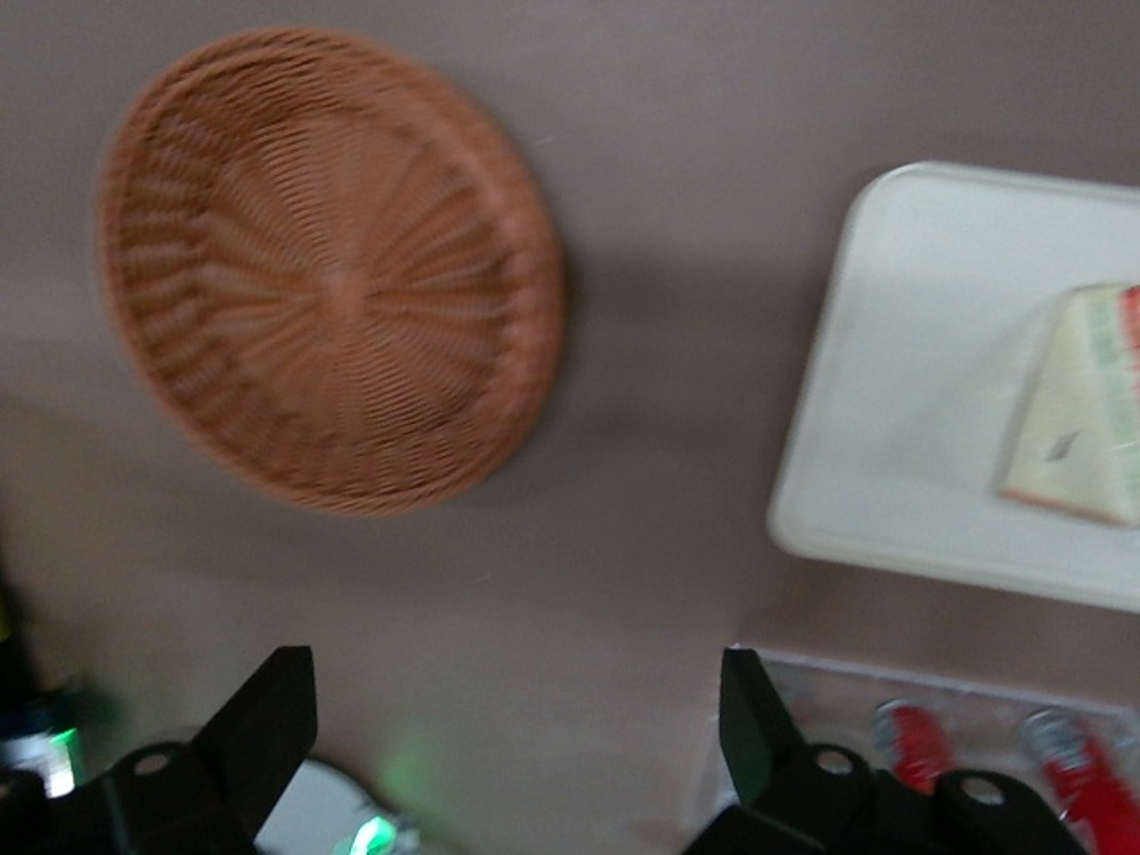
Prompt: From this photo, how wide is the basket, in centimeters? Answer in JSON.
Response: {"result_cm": 28.9}

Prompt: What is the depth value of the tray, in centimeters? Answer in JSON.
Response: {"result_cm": 45.4}

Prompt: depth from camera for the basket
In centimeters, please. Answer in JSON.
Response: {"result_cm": 45.4}

